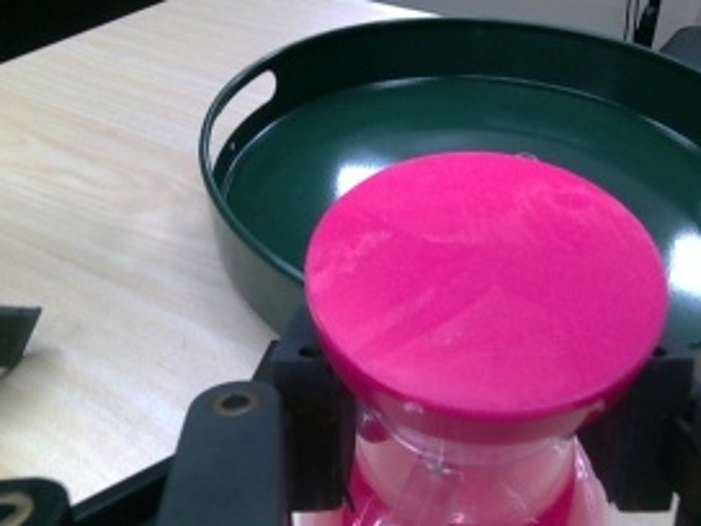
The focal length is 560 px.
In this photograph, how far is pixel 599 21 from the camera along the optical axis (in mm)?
1427

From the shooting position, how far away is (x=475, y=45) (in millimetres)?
407

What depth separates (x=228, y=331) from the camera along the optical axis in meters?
0.245

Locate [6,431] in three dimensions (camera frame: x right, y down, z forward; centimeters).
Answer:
(-12.3, 6.1, 21.3)

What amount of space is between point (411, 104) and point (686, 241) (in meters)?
0.202

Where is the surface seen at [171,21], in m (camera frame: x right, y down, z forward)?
(-0.156, -0.213, 0.516)

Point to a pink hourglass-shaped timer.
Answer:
(485, 274)

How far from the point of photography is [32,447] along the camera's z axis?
20.8cm

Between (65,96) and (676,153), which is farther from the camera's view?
(65,96)

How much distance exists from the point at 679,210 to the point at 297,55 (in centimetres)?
24.9

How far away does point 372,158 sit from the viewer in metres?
0.339

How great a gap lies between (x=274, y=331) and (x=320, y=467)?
0.534 ft

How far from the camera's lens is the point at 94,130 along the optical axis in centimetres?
37.4

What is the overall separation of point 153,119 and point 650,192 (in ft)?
1.038

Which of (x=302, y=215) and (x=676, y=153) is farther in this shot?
(x=676, y=153)

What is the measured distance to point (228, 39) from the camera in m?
0.484

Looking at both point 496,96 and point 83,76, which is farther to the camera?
point 83,76

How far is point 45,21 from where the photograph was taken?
1.006m
